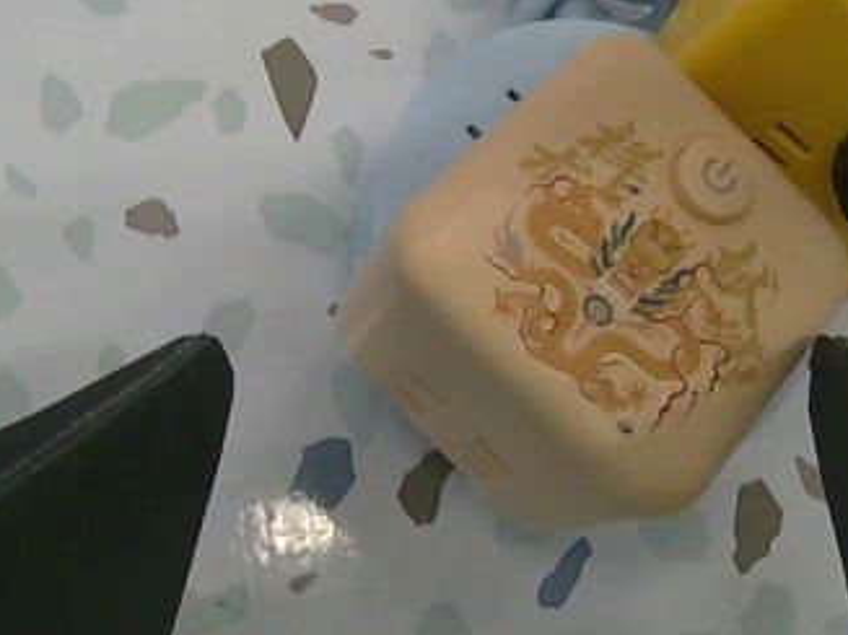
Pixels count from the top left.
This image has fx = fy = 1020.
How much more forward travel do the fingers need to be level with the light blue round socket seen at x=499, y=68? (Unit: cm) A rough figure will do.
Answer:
8
